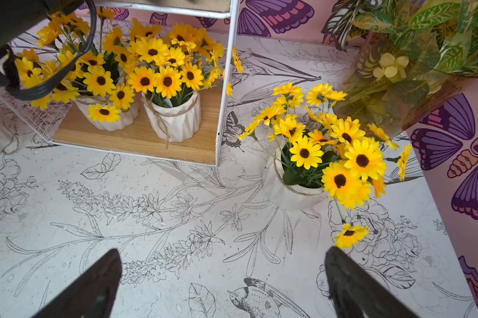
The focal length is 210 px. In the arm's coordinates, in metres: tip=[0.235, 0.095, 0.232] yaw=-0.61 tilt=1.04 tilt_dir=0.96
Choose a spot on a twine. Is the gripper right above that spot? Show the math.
Twine: pixel (157, 114)
Spot straight below the gripper: (222, 278)
Error right in the image ~ -0.096 m
Error up in the image ~ 0.187 m
Image right, in the arm's axes = (cos(yaw), sin(yaw)) = (cos(-0.61), sin(-0.61)) = (0.820, -0.573)
Image up, in the arm's axes = (-sin(yaw), cos(yaw)) = (0.573, 0.820)
Move = error right * image right + error up * image up = -0.096 * (0.820, -0.573) + 0.187 * (0.573, 0.820) = (0.028, 0.208) m
Goal = tip + move = (0.235, 0.095) + (0.028, 0.208) = (0.263, 0.303) m
Length of the move = sqrt(0.028**2 + 0.208**2) = 0.210 m
Lined up (within 0.02 m)? 0.210 >= 0.02, so no
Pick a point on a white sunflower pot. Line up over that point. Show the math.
White sunflower pot: pixel (182, 124)
Spot straight below the gripper: (222, 278)
Error right in the image ~ -0.065 m
Error up in the image ~ 0.191 m
Image right, in the arm's axes = (cos(yaw), sin(yaw)) = (cos(-0.61), sin(-0.61)) = (0.820, -0.573)
Image up, in the arm's axes = (-sin(yaw), cos(yaw)) = (0.573, 0.820)
Move = error right * image right + error up * image up = -0.065 * (0.820, -0.573) + 0.191 * (0.573, 0.820) = (0.056, 0.194) m
Goal = tip + move = (0.235, 0.095) + (0.056, 0.194) = (0.291, 0.289) m
Length of the move = sqrt(0.056**2 + 0.194**2) = 0.202 m
Already lined up (within 0.02 m)? 0.202 >= 0.02, so no
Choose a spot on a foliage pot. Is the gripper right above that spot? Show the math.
Foliage pot: pixel (391, 101)
Spot straight below the gripper: (222, 278)
Error right in the image ~ 0.274 m
Error up in the image ~ 0.229 m
Image right, in the arm's axes = (cos(yaw), sin(yaw)) = (cos(-0.61), sin(-0.61)) = (0.820, -0.573)
Image up, in the arm's axes = (-sin(yaw), cos(yaw)) = (0.573, 0.820)
Move = error right * image right + error up * image up = 0.274 * (0.820, -0.573) + 0.229 * (0.573, 0.820) = (0.356, 0.031) m
Goal = tip + move = (0.235, 0.095) + (0.356, 0.031) = (0.591, 0.126) m
Length of the move = sqrt(0.356**2 + 0.031**2) = 0.357 m
Lined up (within 0.02 m)? 0.357 >= 0.02, so no
